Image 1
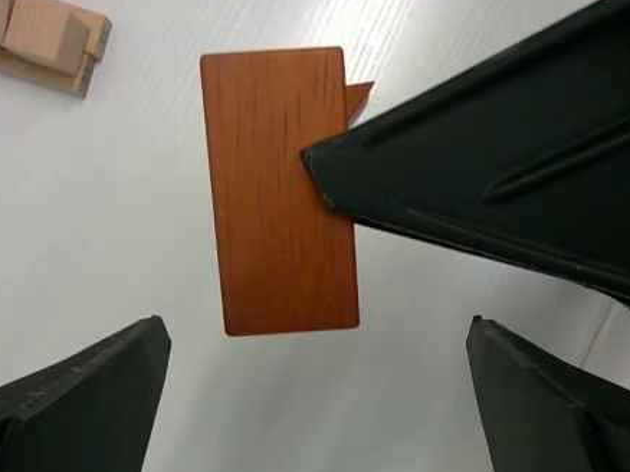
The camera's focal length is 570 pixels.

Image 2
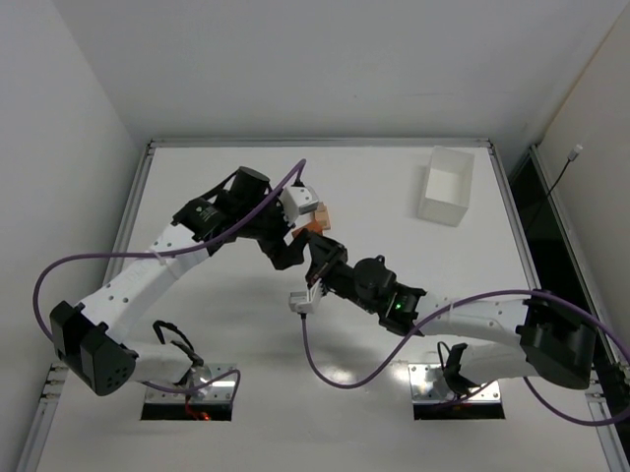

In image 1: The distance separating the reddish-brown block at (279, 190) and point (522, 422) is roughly 6.7 centimetres.
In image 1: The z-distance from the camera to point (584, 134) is 10.3 centimetres.
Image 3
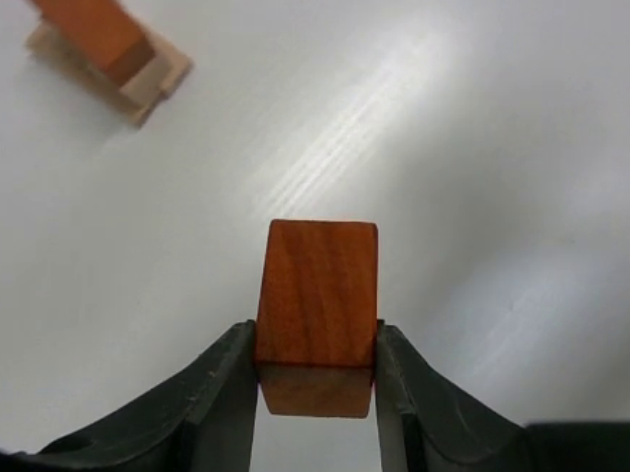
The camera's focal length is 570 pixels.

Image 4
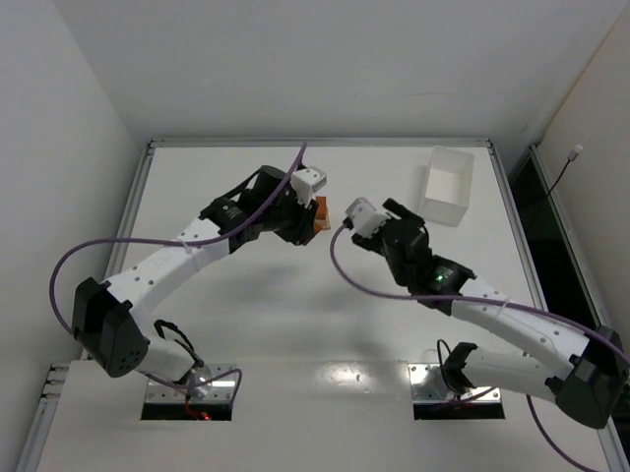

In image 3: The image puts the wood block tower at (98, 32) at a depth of 27.0 centimetres.
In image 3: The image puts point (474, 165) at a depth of 36.1 centimetres.
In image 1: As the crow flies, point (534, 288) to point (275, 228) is 29.6 centimetres.
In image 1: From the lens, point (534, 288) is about 36.8 centimetres away.
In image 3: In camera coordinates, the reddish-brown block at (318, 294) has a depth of 13.6 centimetres.
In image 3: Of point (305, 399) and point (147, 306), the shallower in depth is point (305, 399).
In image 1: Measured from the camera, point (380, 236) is 36.7 centimetres away.
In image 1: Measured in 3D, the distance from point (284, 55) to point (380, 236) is 25.9 centimetres.
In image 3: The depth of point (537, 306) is 36.3 centimetres.
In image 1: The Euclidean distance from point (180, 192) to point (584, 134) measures 29.4 centimetres.
